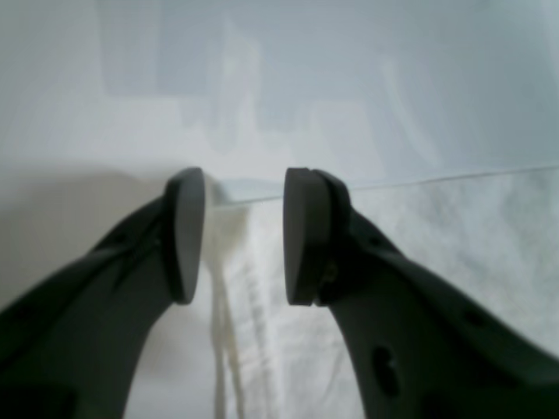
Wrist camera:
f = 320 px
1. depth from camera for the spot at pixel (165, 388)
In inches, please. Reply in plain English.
From the lens, the spot at pixel (165, 388) is about 5.3 inches away.
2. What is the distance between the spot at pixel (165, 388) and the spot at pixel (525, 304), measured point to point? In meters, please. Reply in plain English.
Taking depth into account, the spot at pixel (165, 388) and the spot at pixel (525, 304) are 0.165 meters apart.
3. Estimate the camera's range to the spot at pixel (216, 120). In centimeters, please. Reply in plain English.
The distance between the lens and the spot at pixel (216, 120) is 15.2 centimeters.
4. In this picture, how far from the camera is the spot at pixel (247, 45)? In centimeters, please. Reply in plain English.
The distance between the lens and the spot at pixel (247, 45) is 15.9 centimeters.
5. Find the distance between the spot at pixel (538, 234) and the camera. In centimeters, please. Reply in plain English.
The camera sees the spot at pixel (538, 234) at a depth of 15.5 centimeters.
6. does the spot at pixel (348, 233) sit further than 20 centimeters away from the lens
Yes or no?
No
